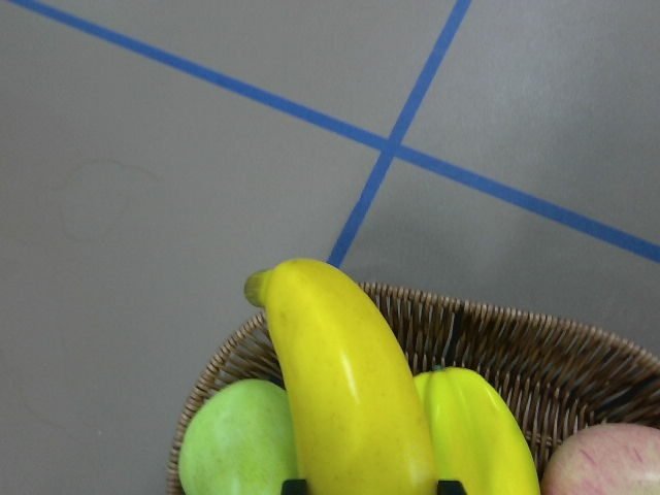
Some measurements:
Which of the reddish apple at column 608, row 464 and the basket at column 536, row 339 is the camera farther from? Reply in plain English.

The basket lies farther out.

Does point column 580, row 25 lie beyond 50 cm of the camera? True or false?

false

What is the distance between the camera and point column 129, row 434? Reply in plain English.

Maybe 33.7 cm.

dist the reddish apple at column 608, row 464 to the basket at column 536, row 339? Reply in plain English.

Just about 7.1 cm.

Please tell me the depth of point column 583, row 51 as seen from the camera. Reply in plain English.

Point column 583, row 51 sits about 32.5 cm away.

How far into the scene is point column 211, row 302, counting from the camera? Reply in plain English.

Roughly 34.4 cm from the viewpoint.

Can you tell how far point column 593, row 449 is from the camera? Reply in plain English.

Roughly 22.1 cm.

